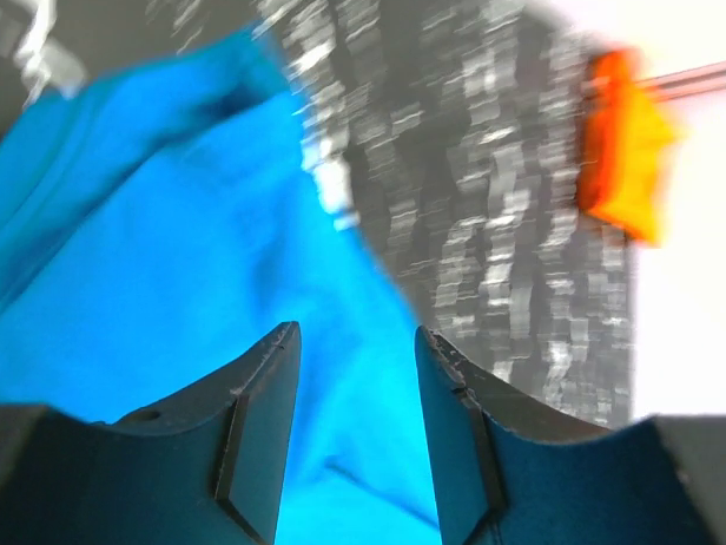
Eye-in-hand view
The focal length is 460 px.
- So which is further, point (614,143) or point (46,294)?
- point (614,143)
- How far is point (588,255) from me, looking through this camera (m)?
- 0.537 metres
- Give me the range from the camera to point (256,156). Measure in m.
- 0.224 metres
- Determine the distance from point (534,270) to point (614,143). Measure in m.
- 0.210 metres
